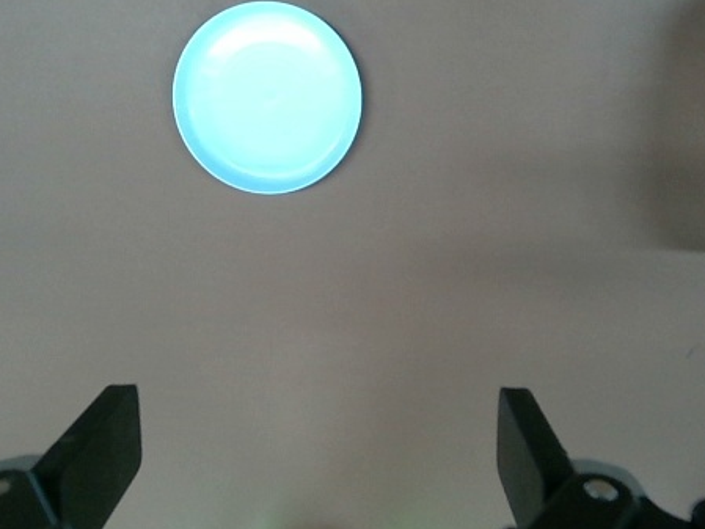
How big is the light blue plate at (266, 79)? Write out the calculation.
Physical size ≈ 18.5 cm
Opposite edges: (266, 2), (266, 193)
Size in the image = 193 - 2 = 191 px
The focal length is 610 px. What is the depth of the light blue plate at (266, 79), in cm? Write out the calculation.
Depth = focal length × physical size / size in the image = 610 × 18.5 / 191 = 59.1 cm
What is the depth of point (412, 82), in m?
0.598
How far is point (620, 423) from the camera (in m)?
0.654
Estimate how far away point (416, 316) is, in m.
0.644
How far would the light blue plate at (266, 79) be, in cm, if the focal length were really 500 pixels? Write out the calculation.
Depth = focal length × physical size / size in the image = 500 × 18.5 / 191 = 48.4 cm
